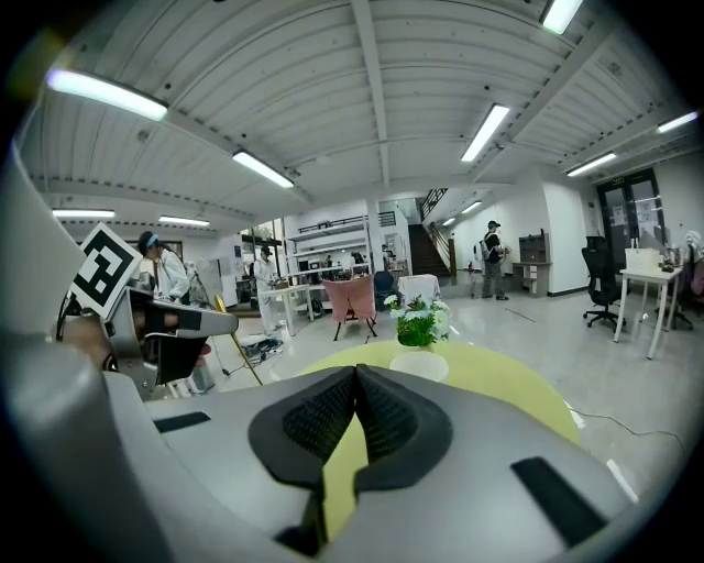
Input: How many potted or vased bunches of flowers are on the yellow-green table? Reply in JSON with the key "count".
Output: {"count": 1}
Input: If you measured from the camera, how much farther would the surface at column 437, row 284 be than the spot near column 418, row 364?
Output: 258 cm
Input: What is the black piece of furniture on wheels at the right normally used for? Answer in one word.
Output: Sitting
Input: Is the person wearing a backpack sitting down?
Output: No, they're standing.
